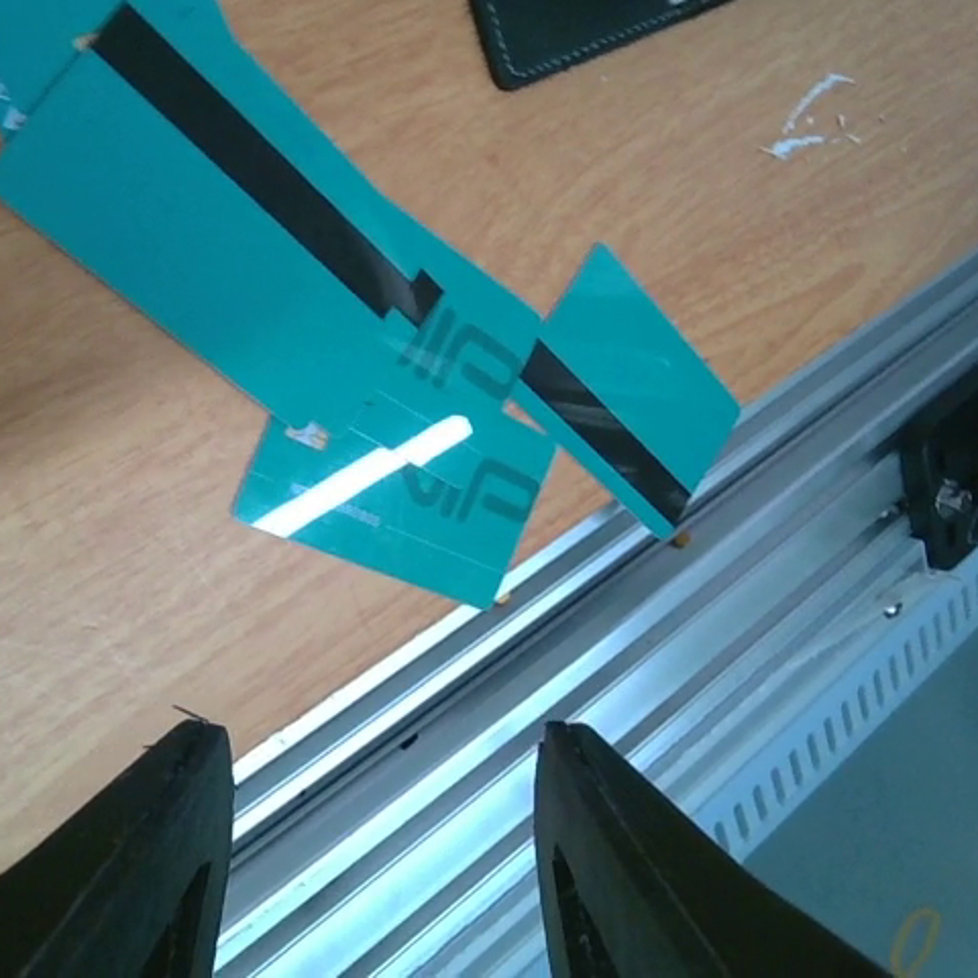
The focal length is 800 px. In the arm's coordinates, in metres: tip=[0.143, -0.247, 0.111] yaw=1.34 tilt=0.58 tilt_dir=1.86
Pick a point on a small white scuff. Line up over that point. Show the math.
Small white scuff: pixel (836, 80)
Spot straight below the gripper: (164, 558)
Gap right in the image ≈ 0.225 m
Gap up in the image ≈ 0.137 m
Image right, in the arm's axes = (cos(yaw), sin(yaw)) = (cos(1.34), sin(1.34)) = (0.229, 0.973)
Image up, in the arm's axes = (-sin(yaw), cos(yaw)) = (-0.973, 0.229)
Move = gap right * image right + gap up * image up = 0.225 * (0.229, 0.973) + 0.137 * (-0.973, 0.229) = (-0.082, 0.250) m
New position = tip + move = (0.143, -0.247) + (-0.082, 0.250) = (0.061, 0.003) m
Length of the move = sqrt((-0.082)^2 + 0.250^2) = 0.263 m
Already lined up (within 0.02 m)? 0.263 >= 0.02, so no
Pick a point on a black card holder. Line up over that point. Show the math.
Black card holder: pixel (532, 39)
Spot straight below the gripper: (164, 558)
Gap right in the image ≈ 0.096 m
Gap up in the image ≈ 0.126 m
Image right, in the arm's axes = (cos(yaw), sin(yaw)) = (cos(1.34), sin(1.34)) = (0.229, 0.973)
Image up, in the arm's axes = (-sin(yaw), cos(yaw)) = (-0.973, 0.229)
Move = gap right * image right + gap up * image up = 0.096 * (0.229, 0.973) + 0.126 * (-0.973, 0.229) = (-0.101, 0.122) m
New position = tip + move = (0.143, -0.247) + (-0.101, 0.122) = (0.042, -0.125) m
Length of the move = sqrt((-0.101)^2 + 0.122^2) = 0.158 m
Already lined up (within 0.02 m)? 0.158 >= 0.02, so no
